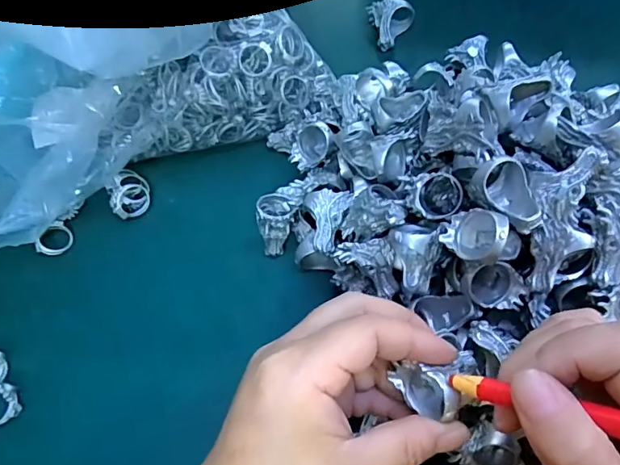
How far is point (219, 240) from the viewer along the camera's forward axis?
326 millimetres

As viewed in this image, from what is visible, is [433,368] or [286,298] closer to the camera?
[433,368]

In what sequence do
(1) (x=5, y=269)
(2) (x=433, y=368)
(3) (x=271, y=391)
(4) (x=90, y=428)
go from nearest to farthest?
(3) (x=271, y=391)
(2) (x=433, y=368)
(4) (x=90, y=428)
(1) (x=5, y=269)

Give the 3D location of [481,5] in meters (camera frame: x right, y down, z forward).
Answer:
(0.162, -0.213, 0.449)

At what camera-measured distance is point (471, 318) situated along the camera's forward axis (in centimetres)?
24.3

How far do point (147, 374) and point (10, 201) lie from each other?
0.123 m

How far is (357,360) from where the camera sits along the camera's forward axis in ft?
0.601

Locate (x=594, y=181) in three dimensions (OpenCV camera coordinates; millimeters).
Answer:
(138, -25, 224)

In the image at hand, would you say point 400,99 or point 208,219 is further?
point 208,219

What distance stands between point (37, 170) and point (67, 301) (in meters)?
0.079

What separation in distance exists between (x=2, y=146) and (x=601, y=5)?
0.469m

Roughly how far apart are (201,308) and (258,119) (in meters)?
0.132

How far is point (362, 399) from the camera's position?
0.727 ft

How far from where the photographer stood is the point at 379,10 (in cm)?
39.1

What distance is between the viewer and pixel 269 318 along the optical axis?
0.297 m

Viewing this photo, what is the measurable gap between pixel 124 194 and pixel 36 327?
0.093m

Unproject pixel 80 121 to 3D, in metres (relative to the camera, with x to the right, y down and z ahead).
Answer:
(-0.134, -0.065, 0.307)

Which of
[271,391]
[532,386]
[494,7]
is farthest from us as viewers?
[494,7]

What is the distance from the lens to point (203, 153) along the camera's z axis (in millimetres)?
353

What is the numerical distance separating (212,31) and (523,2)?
293 mm

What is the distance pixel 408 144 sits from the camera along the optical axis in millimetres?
275

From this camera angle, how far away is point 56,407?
11.09 inches

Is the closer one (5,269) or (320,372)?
(320,372)
